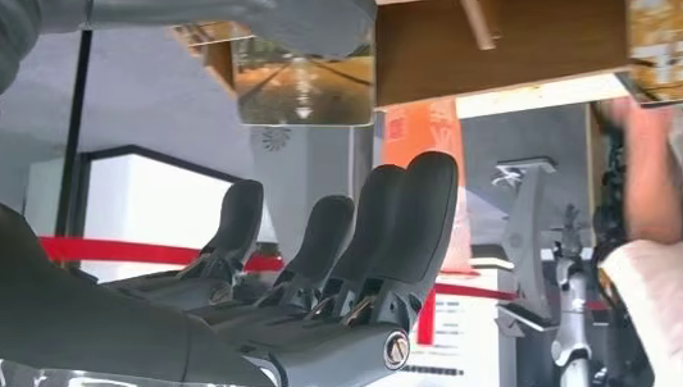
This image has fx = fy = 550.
Operator: Can you tell me which is farther away, the point at (408,92) or the point at (633,51)? Reply in plain English.
Robot: Looks like the point at (408,92).
Operator: distance from camera to the point at (410,37)? Reply in plain English.
Robot: The camera is 18.8 cm from the point at (410,37).
Operator: Measured from the camera, is the point at (624,4) farther than the point at (395,27)? Write 1 for yes and 0 for no.
Robot: 0
Operator: is the camera less than 9 cm away from the point at (426,78)
Write 1 for yes and 0 for no.
Robot: 0
Operator: Find the depth of the point at (611,351). Reply in plain English.
Robot: Somewhere near 182.2 cm.
Operator: Determine the distance from the point at (611,351) to the point at (633,51). Reply in plain English.
Robot: roughly 195.8 cm
